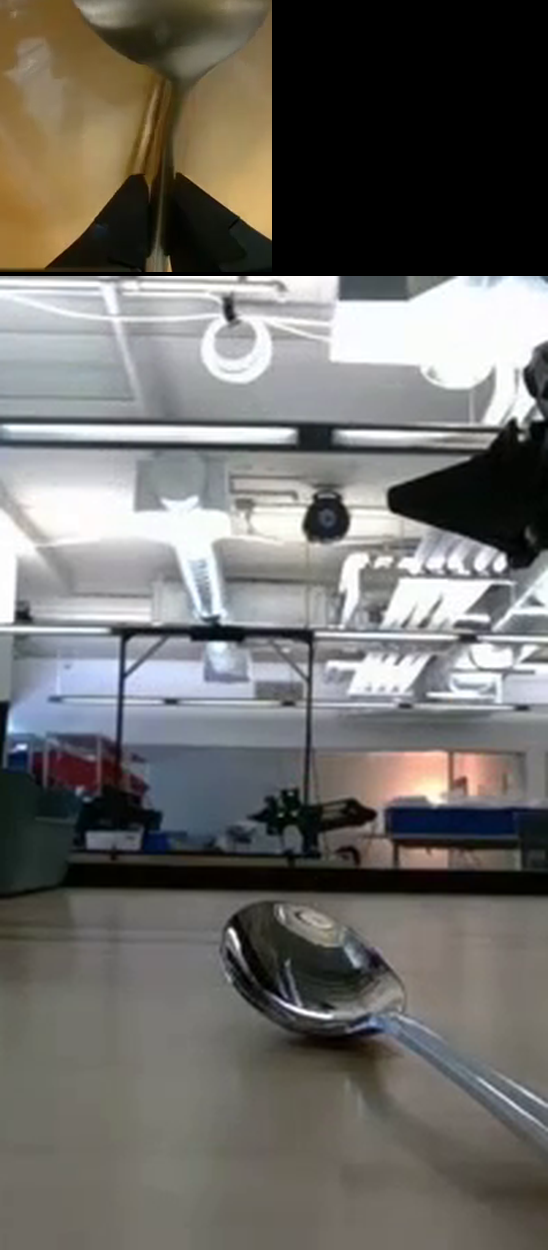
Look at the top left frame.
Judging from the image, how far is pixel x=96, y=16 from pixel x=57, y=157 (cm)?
6.0 cm
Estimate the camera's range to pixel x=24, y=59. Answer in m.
0.118 m
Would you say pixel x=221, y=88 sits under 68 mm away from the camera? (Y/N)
N
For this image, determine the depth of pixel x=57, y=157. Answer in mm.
136 mm
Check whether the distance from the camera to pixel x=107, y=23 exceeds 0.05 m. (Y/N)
Y
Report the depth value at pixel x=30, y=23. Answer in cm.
11.3 cm
